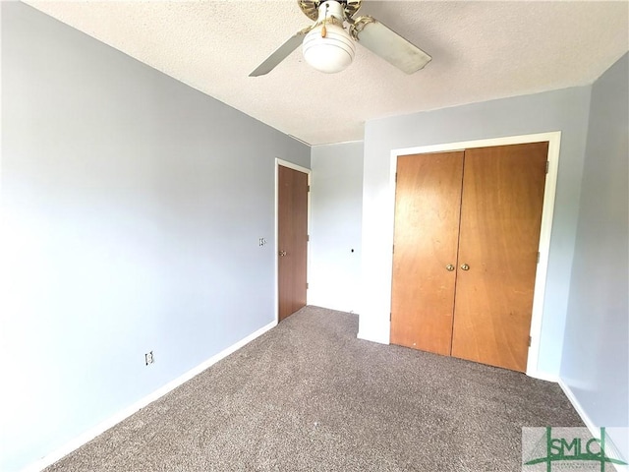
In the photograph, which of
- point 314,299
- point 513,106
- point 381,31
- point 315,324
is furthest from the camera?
point 314,299

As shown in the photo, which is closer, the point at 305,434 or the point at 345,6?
the point at 345,6

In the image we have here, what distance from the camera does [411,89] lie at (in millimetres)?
2012

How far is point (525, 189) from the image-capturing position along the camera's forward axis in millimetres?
2113

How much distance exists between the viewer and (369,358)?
244 cm

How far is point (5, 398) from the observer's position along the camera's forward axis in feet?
4.03

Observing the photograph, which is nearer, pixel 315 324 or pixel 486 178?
pixel 486 178

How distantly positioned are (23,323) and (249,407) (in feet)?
4.49

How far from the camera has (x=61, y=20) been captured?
4.41 feet

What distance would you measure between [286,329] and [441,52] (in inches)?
115

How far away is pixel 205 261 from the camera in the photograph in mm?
2242

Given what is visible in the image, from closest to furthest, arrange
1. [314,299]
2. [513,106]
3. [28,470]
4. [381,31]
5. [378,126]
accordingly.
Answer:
1. [381,31]
2. [28,470]
3. [513,106]
4. [378,126]
5. [314,299]

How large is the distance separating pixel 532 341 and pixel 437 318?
73 centimetres

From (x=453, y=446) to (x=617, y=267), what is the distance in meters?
1.42

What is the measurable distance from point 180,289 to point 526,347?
9.70 ft

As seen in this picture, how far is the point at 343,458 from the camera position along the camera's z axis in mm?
1426

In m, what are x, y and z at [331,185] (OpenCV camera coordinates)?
(0.24, -0.72, 3.62)

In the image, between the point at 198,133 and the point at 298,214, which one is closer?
the point at 198,133

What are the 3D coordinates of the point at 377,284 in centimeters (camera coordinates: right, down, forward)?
(68, 52, 271)

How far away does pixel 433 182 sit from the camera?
241 centimetres

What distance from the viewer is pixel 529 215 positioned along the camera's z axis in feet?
6.93

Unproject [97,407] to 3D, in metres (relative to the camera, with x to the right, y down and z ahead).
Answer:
(-1.34, 1.06, 1.57)

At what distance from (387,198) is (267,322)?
199cm
